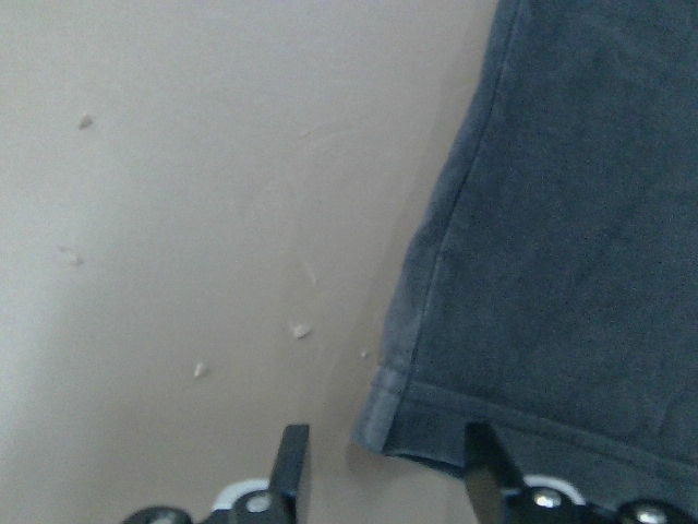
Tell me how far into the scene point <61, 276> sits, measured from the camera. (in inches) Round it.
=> Its depth is about 7 in.
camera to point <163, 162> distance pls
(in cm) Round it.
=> The camera is 20 cm from point <163, 162>.
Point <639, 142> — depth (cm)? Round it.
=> The camera is 22 cm from point <639, 142>.
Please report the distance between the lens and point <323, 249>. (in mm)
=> Estimated at 204 mm.
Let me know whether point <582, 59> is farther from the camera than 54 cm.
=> nope
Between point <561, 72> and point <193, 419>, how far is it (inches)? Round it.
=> 8 in
